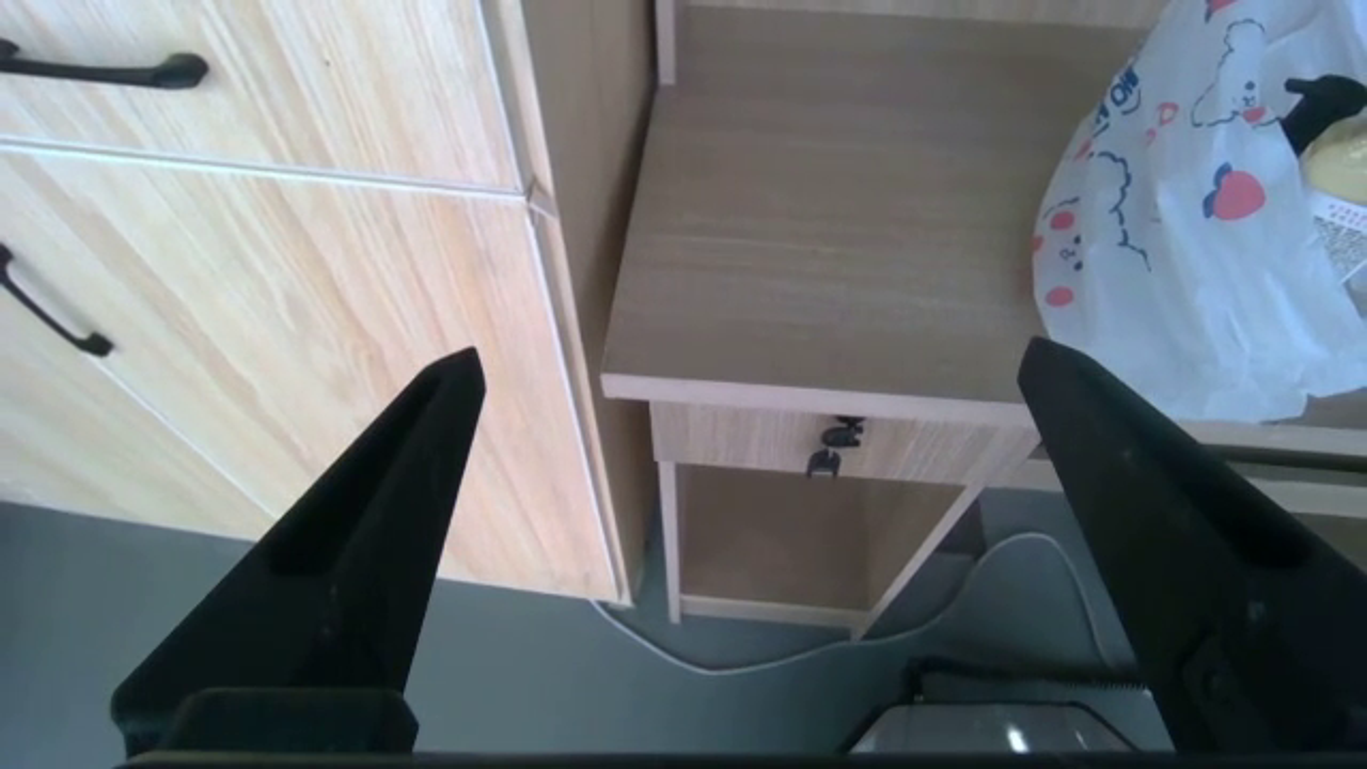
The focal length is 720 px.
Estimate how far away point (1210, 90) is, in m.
0.391
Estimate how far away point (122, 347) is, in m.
0.609
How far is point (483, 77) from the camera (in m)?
0.347
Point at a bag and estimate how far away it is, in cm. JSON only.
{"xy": [1188, 287], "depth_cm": 39.8}
